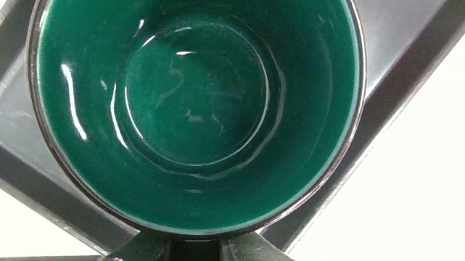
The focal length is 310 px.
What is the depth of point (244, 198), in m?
0.106
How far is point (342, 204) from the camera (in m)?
0.243
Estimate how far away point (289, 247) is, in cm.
22.6
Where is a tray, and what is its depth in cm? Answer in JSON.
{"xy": [416, 20], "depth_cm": 22.5}
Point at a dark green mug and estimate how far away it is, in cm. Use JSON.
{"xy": [196, 83], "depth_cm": 13.2}
